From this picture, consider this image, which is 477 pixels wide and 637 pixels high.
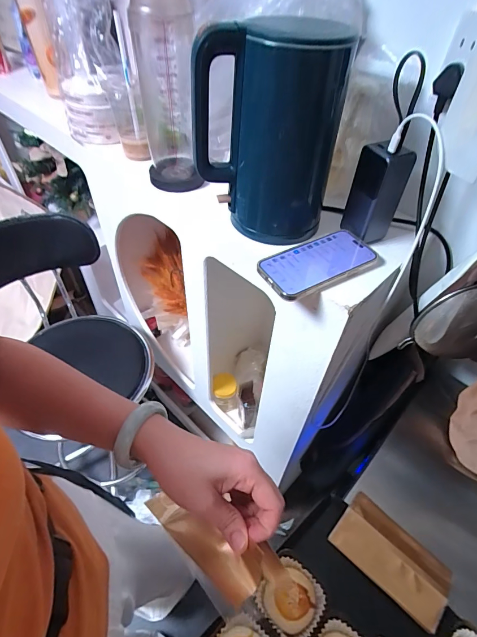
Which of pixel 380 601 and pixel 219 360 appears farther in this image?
pixel 219 360

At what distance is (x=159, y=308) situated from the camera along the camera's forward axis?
3.452 ft

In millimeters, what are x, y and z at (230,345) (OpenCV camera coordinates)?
(-24, 85, 1111)

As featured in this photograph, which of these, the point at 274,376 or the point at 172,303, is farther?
the point at 172,303

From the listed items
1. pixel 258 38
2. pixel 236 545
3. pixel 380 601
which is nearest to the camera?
pixel 236 545

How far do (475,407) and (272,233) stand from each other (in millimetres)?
423

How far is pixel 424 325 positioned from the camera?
514 millimetres

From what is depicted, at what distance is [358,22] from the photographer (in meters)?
0.468

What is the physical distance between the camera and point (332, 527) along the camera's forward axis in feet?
1.551

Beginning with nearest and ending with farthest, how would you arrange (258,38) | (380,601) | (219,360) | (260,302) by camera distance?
(258,38) < (380,601) < (260,302) < (219,360)

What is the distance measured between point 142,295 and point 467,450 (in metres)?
0.917

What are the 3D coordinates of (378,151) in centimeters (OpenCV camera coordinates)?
(18.0, -21.3, 45.1)

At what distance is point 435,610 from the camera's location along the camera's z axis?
414 millimetres

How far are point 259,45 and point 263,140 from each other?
0.113 m

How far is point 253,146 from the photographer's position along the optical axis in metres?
0.478

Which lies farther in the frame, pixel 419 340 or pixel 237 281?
pixel 237 281

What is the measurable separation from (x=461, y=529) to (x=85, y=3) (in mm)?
1246

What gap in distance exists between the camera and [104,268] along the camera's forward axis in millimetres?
1262

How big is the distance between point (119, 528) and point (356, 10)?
2.393 ft

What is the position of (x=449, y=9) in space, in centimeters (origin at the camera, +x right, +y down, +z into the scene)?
(35.2, -51.3, 58.8)

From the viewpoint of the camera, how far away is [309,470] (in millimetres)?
923

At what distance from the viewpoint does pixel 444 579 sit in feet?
1.428

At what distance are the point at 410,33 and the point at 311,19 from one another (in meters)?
0.302
